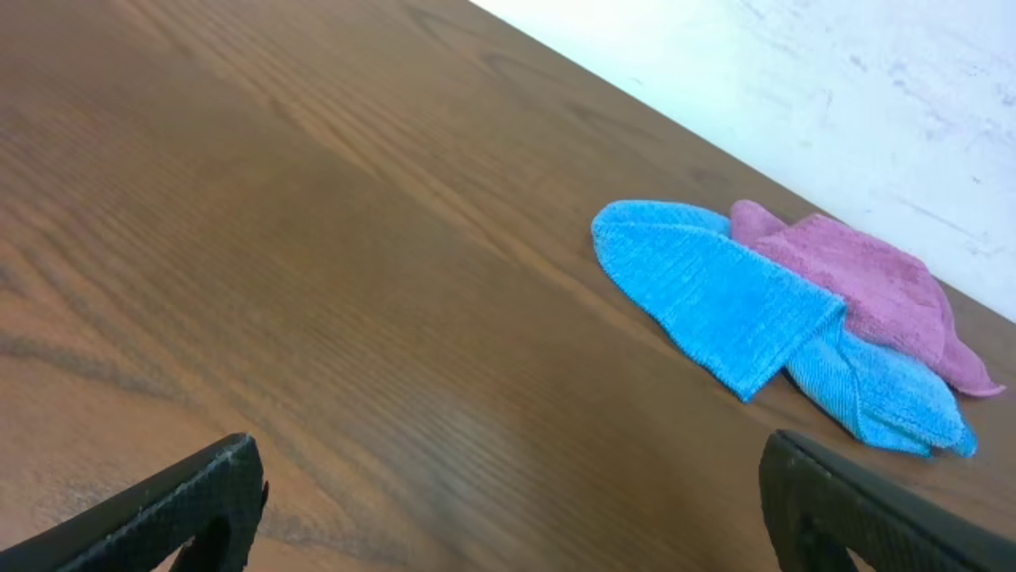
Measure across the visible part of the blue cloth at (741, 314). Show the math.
Physical size ≈ 26.6 cm
Edge pixels: (599, 216), (932, 446)
Apparent size = √((932 − 599)² + (446 − 216)²) = 405 px
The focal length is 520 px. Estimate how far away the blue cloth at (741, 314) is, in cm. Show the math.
Depth = focal length × physical size / apparent size = 520 × 26.6 / 405 = 34.2 cm
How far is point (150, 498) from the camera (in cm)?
6.9
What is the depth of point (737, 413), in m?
0.312
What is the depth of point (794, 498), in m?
0.085
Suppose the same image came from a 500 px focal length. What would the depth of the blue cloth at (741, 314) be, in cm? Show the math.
Depth = focal length × physical size / apparent size = 500 × 26.6 / 405 = 32.8 cm
